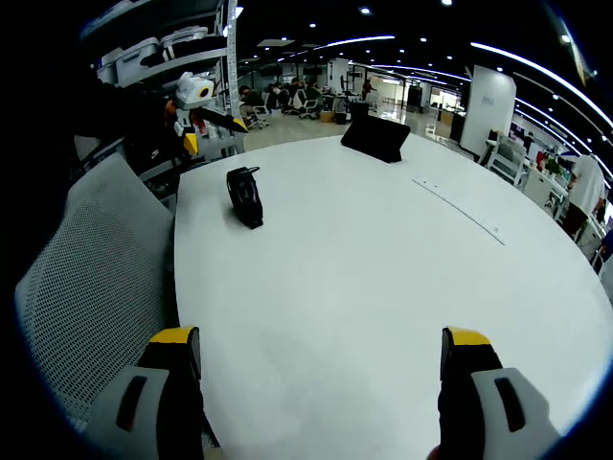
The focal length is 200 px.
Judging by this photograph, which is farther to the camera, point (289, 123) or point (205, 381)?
point (289, 123)

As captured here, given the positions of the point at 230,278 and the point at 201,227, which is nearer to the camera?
the point at 230,278

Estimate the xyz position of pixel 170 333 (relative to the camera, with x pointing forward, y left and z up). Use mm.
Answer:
(83, 80, -55)

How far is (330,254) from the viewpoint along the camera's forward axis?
0.305m

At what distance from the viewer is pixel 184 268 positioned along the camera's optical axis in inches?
10.98

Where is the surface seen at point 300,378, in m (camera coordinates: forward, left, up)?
(0.173, 0.015, -0.147)

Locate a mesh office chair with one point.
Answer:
(90, 279)

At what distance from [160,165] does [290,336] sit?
3.781 ft

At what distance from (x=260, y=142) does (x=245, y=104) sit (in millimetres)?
1707

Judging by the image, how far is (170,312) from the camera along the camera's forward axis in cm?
22.8

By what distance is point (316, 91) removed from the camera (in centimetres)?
421.7

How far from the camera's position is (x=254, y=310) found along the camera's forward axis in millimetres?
234

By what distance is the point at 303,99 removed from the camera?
4305 mm

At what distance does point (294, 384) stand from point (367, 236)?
251 millimetres

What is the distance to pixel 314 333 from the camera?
21.2 cm

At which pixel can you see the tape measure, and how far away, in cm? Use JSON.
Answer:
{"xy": [243, 195], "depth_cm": 32.1}

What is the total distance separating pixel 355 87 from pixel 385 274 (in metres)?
6.452

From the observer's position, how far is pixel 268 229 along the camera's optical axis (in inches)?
13.77
